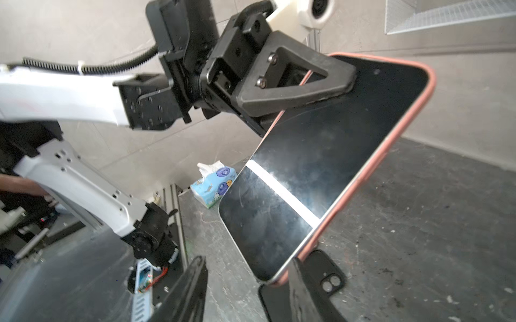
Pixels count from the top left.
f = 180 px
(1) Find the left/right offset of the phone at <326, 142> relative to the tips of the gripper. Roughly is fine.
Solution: 2 in to the right.
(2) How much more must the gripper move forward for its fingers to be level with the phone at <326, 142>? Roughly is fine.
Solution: 2 in.
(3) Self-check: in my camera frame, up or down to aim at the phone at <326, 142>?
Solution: Up.
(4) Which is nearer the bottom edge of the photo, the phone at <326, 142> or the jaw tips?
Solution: The jaw tips.
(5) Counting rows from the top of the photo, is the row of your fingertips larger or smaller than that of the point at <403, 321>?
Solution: Smaller.
